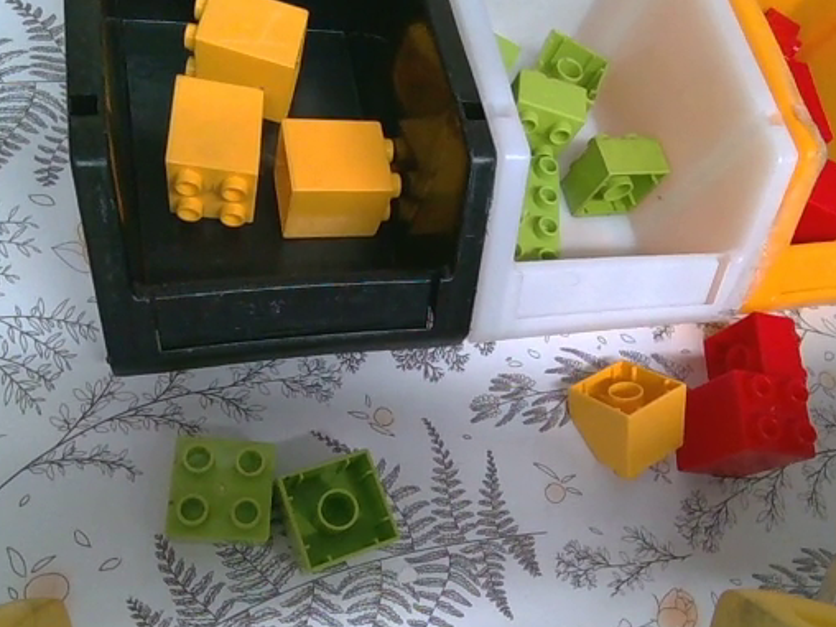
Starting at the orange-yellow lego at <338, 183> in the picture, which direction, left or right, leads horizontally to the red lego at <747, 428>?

right

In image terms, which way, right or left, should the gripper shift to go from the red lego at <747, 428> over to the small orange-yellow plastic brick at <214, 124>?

left

